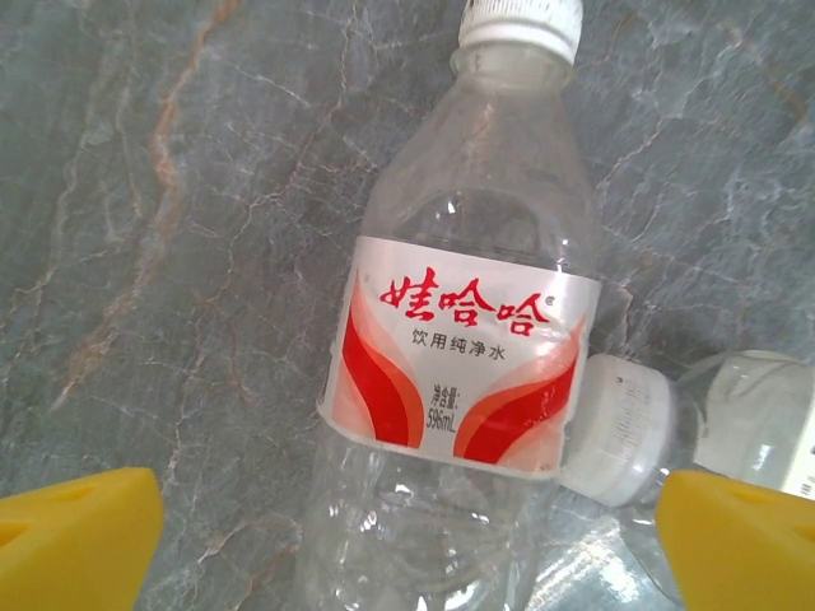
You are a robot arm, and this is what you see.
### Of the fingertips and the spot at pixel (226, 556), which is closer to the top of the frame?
The fingertips are nearer the top of the frame than the spot at pixel (226, 556).

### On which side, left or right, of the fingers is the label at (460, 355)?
Right, I think.

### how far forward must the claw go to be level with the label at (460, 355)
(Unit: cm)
Something like 2.7 cm.

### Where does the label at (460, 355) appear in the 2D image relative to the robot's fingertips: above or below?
The label at (460, 355) appears above the robot's fingertips in the 2D image.

